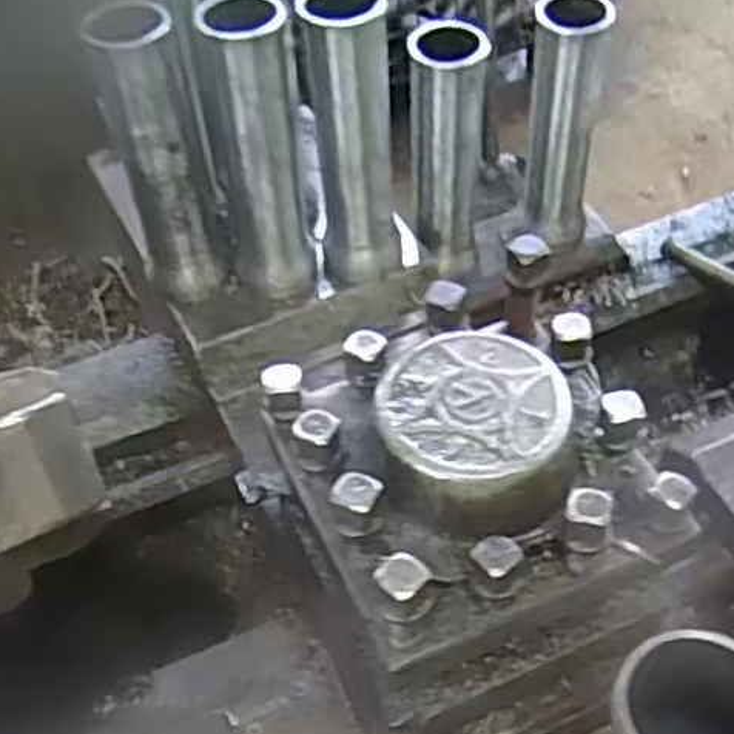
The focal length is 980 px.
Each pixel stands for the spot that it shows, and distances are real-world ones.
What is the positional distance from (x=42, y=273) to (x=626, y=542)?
5.797 ft

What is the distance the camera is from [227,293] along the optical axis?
697mm

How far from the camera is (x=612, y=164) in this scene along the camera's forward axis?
2.22 m

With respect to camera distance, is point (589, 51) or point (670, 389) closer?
point (589, 51)

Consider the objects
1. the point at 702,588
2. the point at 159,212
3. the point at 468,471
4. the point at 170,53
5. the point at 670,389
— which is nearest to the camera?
the point at 468,471

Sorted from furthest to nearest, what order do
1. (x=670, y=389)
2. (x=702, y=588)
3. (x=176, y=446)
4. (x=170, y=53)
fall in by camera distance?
(x=670, y=389) → (x=176, y=446) → (x=170, y=53) → (x=702, y=588)

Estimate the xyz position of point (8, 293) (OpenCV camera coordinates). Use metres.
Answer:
(-0.688, -0.137, 1.937)

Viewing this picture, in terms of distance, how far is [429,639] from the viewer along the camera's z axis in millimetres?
399

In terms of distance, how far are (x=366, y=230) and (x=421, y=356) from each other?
10.26 inches

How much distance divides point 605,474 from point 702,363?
50.2cm

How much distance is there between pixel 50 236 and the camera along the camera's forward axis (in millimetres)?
2036

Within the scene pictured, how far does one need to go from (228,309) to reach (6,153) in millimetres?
1444

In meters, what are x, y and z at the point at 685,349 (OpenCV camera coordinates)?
(0.285, -0.015, 0.875)

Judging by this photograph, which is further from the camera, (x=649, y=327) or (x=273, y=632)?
(x=649, y=327)

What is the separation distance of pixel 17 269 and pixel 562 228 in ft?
4.86

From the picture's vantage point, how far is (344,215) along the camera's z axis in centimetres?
67.1

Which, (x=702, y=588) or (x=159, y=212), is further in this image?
(x=159, y=212)

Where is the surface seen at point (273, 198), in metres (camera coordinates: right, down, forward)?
(-0.060, -0.108, 0.652)

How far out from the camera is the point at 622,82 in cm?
237.0

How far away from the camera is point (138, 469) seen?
700 mm

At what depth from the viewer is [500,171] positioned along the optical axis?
85.3 centimetres

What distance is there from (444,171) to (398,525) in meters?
0.36

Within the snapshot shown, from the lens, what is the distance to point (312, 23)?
57.9 centimetres
